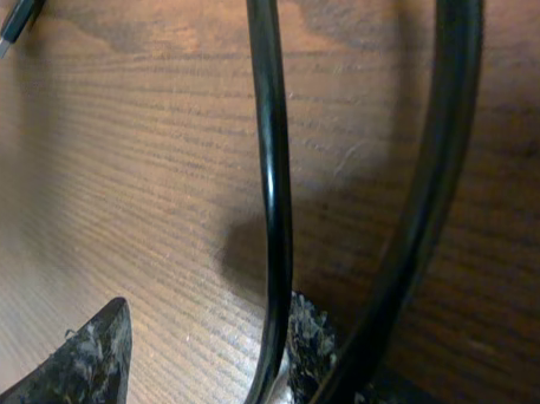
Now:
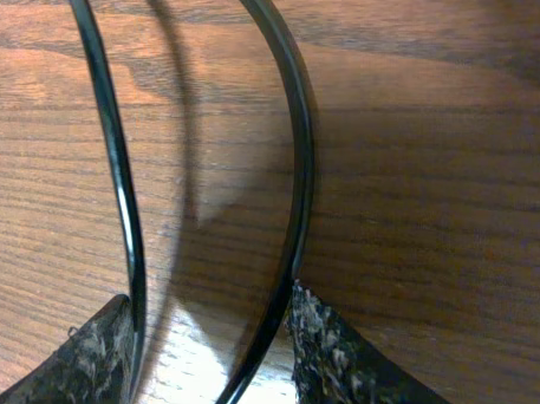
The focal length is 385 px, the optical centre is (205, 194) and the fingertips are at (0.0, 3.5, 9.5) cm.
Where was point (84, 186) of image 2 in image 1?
[229, 148]
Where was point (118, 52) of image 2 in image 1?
out of view
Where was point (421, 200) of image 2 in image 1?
out of view
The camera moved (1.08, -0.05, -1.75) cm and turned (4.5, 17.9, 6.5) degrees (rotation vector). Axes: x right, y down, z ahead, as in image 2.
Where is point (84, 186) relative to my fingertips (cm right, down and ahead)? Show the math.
Same point in image 1: (229, 148)
Lens distortion: small
Without the rotation = (229, 148) rotated by (-4.5, -17.9, -6.5) degrees = (103, 182)
Shift in x = 103 − 84 = 19 px
Pixels from centre = 103 − 205 = -102 px
Depth = (focal length × move right − pixels from centre × move ahead) ÷ shift = (385 × 1.08 − (-102) × (-1.75)) ÷ 19 = (415.8 − 178.5) ÷ 19 = 237.3 ÷ 19 = 12.5 cm
Right of the camera = (x − centre x) × depth ÷ focal length = (84 − 205) × 12.5 ÷ 385 = -3.9 cm
Down from the camera = (y − centre y) × depth ÷ focal length = (186 − 194) × 12.5 ÷ 385 = -0.3 cm
Offset = (right, down, depth) − fingertips = (-3.9, -0.3, 12.5) − (0.0, 3.5, 9.5) = (-3.9, -3.8, 3.0) cm
Between the fingers? no
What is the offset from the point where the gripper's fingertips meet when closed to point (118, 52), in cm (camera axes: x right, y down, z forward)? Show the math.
Same point in image 1: out of view, so can't triangulate
Estimated depth ≈ 11.3 cm
Right of the camera = (x − centre x) × depth ÷ focal length = (118 − 205) × 11.3 ÷ 385 = -2.6 cm
Down from the camera = (y − centre y) × depth ÷ focal length = (52 − 194) × 11.3 ÷ 385 = -4.2 cm
Offset = (right, down, depth) − fingertips = (-2.6, -4.2, 11.3) − (0.0, 3.5, 9.5) = (-2.6, -7.7, 1.8) cm
Between the fingers? no
